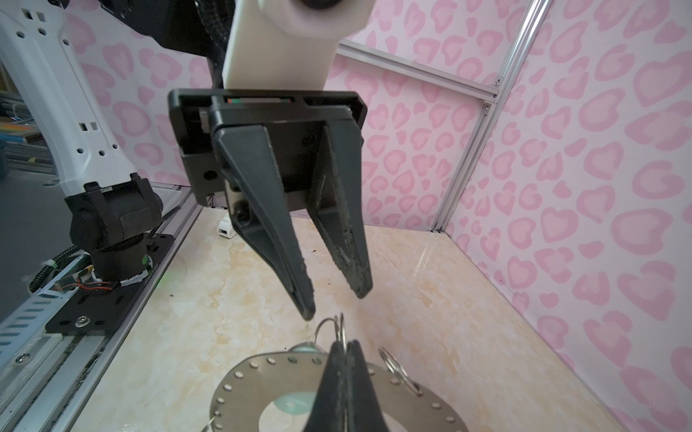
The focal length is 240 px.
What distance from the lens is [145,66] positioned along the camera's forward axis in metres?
0.52

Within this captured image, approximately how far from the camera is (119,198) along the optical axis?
31.2cm

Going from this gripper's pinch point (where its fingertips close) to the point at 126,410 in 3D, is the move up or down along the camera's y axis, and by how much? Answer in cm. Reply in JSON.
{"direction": "down", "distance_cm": 13.8}

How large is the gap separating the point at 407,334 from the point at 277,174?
1.318 feet

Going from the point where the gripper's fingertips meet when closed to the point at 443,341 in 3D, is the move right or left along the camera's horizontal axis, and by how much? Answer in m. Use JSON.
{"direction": "right", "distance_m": 0.176}

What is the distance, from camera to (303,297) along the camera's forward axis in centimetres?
9.6

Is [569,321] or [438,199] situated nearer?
[569,321]

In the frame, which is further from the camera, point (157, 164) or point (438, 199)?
point (438, 199)

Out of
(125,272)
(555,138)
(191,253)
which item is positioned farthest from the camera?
(555,138)

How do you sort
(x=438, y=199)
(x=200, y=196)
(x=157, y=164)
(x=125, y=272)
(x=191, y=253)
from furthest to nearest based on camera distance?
(x=438, y=199), (x=157, y=164), (x=191, y=253), (x=125, y=272), (x=200, y=196)

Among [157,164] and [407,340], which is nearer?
[407,340]

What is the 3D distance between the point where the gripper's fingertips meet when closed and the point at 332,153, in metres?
0.08

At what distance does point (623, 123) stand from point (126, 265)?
0.85m

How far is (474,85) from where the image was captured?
0.63 meters

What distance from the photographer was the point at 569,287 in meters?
0.48

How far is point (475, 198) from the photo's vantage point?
0.73 m

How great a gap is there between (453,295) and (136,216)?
1.919ft

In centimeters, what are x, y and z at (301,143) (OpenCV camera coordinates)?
(-2.2, -3.6, 12.6)

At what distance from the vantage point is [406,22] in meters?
0.57

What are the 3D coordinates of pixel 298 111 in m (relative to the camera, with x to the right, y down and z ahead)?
(-0.022, -0.049, 0.120)

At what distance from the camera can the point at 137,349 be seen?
0.30 m

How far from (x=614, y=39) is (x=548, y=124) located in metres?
0.16

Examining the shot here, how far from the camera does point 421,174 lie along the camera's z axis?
763 millimetres

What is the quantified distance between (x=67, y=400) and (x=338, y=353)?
358 mm

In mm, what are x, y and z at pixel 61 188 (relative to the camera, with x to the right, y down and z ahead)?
(-320, -30, 274)

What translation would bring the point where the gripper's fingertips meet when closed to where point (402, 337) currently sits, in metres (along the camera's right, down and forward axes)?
(0.099, 0.141, 0.316)

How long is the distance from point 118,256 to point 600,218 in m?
0.80
